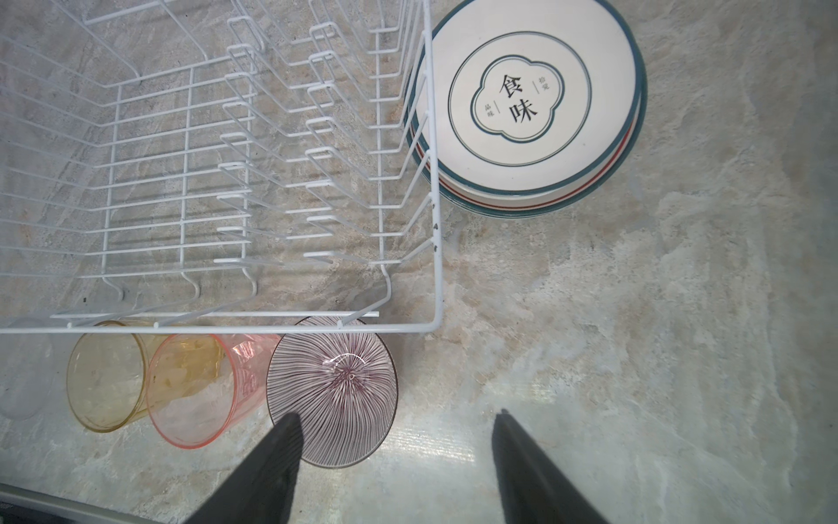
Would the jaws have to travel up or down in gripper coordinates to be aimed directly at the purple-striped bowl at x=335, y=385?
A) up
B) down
B
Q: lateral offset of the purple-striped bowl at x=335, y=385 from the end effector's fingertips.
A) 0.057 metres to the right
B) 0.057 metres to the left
B
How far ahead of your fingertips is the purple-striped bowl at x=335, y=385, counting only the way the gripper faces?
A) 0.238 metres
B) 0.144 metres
B
